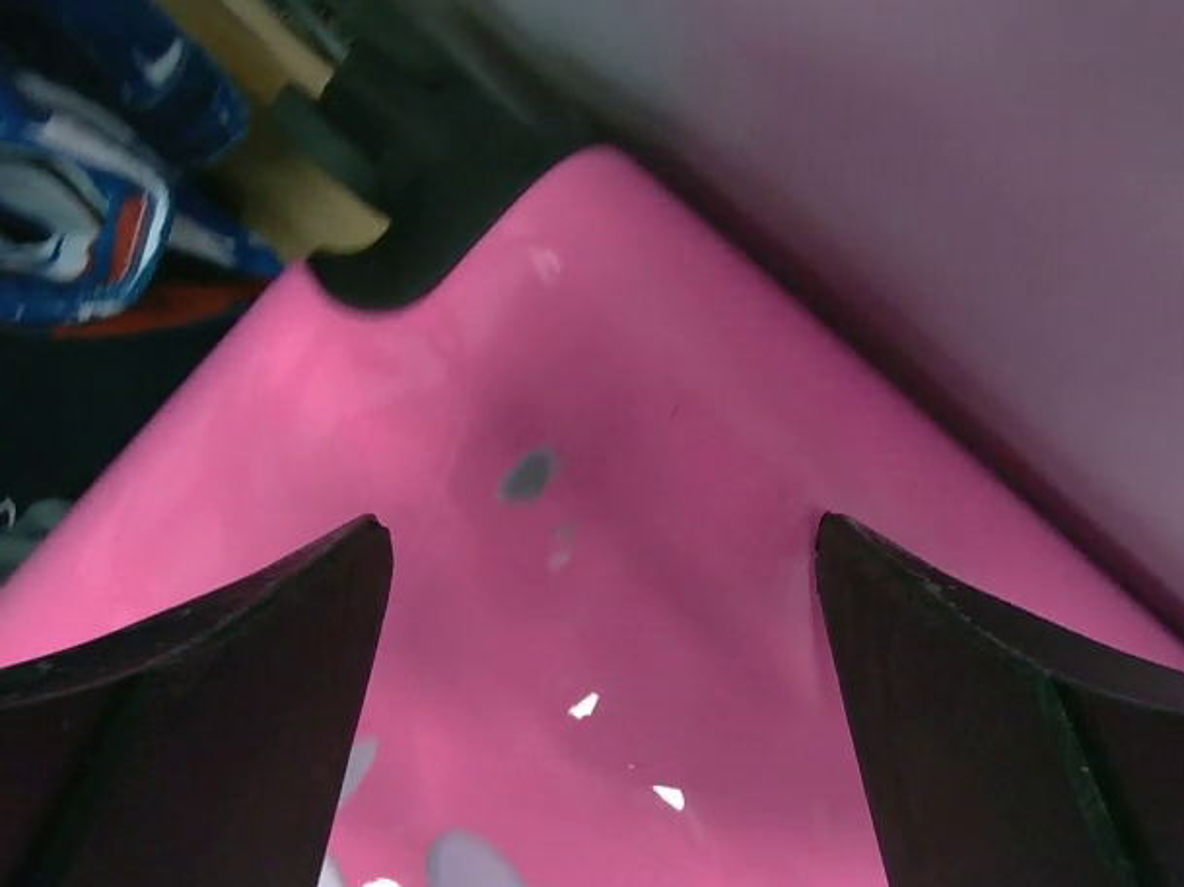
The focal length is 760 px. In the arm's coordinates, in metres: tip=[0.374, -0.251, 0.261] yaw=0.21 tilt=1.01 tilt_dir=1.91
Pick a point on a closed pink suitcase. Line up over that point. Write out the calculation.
Closed pink suitcase: at (642, 442)
Spot straight below the gripper: (628, 529)
Gap right in the image ~ 0.003 m
Gap up in the image ~ 0.020 m
Image right, in the arm's axes = (cos(yaw), sin(yaw)) = (cos(0.21), sin(0.21)) = (0.978, 0.208)
Image up, in the arm's axes = (-sin(yaw), cos(yaw)) = (-0.208, 0.978)
Move = gap right * image right + gap up * image up = 0.003 * (0.978, 0.208) + 0.020 * (-0.208, 0.978) = (-0.001, 0.020) m
Target = tip + move = (0.374, -0.251) + (-0.001, 0.020) = (0.373, -0.231) m
Distance to move = sqrt((-0.001)**2 + 0.020**2) = 0.02002 m
Lined up before the move (within 0.02 m)? 0.02002 >= 0.02, so no
